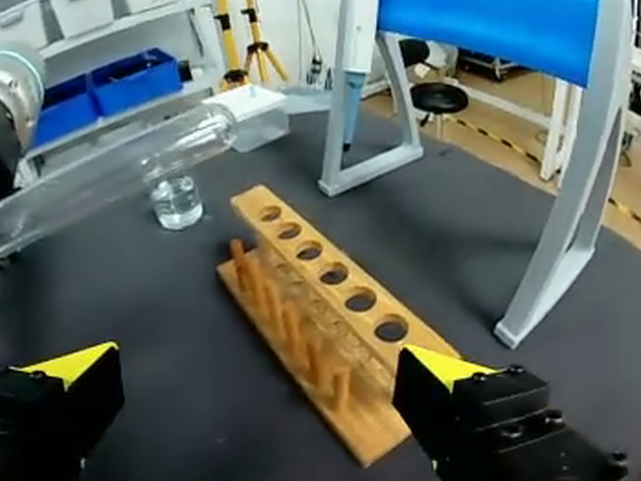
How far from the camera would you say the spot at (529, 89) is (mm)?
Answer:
About 2747 mm.
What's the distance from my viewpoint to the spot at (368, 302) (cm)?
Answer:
About 35.7 cm.
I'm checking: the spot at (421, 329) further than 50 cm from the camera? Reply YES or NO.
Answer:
NO.
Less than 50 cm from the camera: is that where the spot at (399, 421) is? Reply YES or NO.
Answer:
YES.
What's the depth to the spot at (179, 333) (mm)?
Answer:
About 340 mm.
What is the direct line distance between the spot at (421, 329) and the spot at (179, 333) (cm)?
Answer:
About 22.7 cm.
